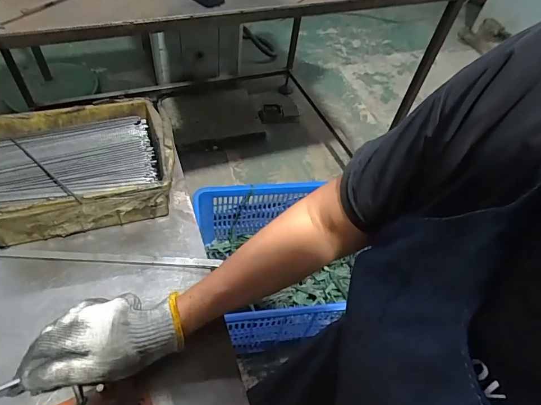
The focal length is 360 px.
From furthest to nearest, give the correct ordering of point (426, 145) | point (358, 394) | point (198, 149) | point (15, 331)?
1. point (198, 149)
2. point (15, 331)
3. point (358, 394)
4. point (426, 145)

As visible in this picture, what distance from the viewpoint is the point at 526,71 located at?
21.9cm

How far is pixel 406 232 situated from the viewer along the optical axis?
270 mm

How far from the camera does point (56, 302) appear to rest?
409 mm

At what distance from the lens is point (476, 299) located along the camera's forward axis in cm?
22.1

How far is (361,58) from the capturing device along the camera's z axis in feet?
6.734

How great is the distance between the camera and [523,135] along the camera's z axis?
0.218m

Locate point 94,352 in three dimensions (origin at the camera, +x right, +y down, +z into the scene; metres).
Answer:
(-0.164, 0.139, 0.327)

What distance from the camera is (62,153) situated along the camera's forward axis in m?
0.474

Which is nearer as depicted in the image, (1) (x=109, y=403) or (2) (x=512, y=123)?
(2) (x=512, y=123)

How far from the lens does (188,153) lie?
151.7 centimetres

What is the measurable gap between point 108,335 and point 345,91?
1786 mm

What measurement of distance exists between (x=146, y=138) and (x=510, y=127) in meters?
0.451

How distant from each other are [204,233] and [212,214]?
104 mm

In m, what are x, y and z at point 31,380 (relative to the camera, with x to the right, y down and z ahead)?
(-0.212, 0.158, 0.309)

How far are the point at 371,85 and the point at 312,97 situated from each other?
0.340 m

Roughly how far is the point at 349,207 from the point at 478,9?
2296 mm

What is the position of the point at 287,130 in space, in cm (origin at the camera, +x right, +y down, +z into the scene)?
(7.0, -33.0, 164.0)

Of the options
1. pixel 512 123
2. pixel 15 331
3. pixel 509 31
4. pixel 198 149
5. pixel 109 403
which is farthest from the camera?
pixel 509 31

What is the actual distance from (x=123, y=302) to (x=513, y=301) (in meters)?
0.327

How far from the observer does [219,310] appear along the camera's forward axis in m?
0.382

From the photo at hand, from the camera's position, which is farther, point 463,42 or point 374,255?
point 463,42
